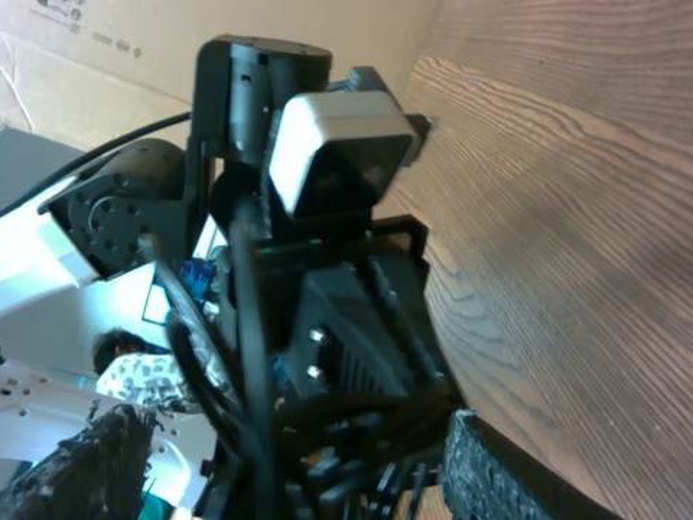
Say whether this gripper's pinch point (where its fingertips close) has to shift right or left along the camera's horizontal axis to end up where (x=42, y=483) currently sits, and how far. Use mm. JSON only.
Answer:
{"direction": "left", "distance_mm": 31}

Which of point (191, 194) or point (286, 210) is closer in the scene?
point (286, 210)

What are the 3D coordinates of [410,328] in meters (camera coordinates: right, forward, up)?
(0.023, 0.175, -0.025)

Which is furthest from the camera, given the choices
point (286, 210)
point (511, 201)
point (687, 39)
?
point (511, 201)

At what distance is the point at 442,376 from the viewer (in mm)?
164

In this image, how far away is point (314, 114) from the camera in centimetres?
15.2

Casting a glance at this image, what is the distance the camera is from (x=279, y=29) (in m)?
0.753

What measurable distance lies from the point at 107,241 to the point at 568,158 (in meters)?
0.318

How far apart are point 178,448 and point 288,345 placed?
229 mm

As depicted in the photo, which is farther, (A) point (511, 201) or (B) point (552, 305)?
(A) point (511, 201)

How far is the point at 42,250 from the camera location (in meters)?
0.257

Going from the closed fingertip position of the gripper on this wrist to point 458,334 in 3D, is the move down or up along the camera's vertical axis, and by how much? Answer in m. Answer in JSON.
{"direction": "down", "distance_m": 0.030}

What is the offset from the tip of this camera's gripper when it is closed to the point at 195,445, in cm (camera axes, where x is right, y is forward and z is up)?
(-11.7, 28.5, -12.0)

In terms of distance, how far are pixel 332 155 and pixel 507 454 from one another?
4.24 inches

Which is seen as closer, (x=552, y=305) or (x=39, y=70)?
(x=552, y=305)

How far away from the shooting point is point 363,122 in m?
0.157

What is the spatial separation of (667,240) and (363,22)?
64.6 centimetres

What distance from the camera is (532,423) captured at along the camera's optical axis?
306mm

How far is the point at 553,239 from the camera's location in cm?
34.2

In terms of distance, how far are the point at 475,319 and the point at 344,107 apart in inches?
11.04

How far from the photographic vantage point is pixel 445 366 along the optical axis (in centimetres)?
16.8

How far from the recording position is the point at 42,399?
0.344 m

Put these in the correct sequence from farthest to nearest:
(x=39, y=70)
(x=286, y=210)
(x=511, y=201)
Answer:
(x=39, y=70), (x=511, y=201), (x=286, y=210)

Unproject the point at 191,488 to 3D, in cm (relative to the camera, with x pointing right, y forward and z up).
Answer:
(-12.6, 36.9, -18.5)

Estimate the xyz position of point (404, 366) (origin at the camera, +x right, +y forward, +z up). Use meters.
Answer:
(0.020, 0.165, -0.037)

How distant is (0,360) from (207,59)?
0.303m

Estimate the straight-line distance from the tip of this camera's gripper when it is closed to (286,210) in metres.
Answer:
0.102
